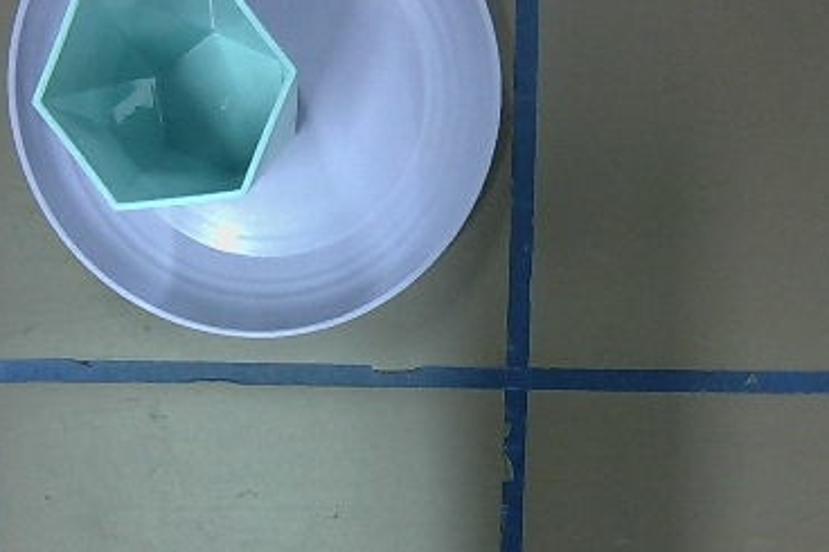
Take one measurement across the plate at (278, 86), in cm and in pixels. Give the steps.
Physical span ~ 20.5 cm
Endpoints: (10, 86), (501, 86)
Span in the image = 501 - 10 = 491 px
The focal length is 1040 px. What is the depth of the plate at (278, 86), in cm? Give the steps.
Depth = focal length * physical span / span in the image = 1040 * 20.5 / 491 = 43.4 cm
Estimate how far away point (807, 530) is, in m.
0.470
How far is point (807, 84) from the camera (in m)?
0.444
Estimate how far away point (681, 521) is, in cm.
47.0
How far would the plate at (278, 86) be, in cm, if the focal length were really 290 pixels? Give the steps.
Depth = focal length * physical span / span in the image = 290 * 20.5 / 491 = 12.1 cm
